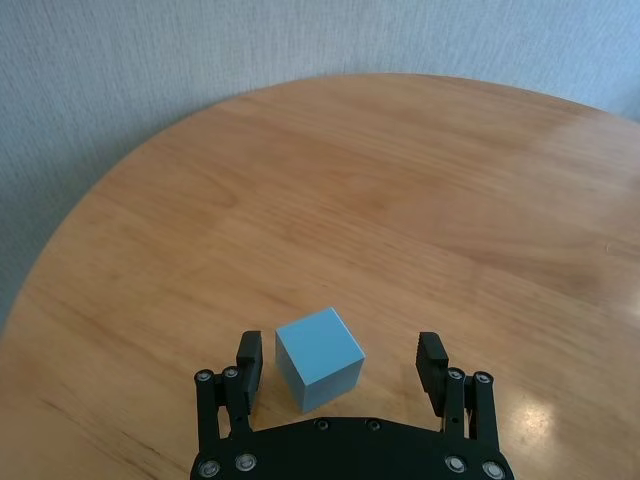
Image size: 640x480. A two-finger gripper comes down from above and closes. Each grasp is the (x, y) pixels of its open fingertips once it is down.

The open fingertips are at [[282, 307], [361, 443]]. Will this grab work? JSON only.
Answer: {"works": true}

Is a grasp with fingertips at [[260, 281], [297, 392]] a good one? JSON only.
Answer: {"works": false, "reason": "finger_hits_object"}

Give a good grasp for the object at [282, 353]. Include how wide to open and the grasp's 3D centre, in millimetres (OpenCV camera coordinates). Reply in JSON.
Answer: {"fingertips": [[265, 391], [362, 346]], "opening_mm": 54, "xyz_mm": [1, 60, 191]}

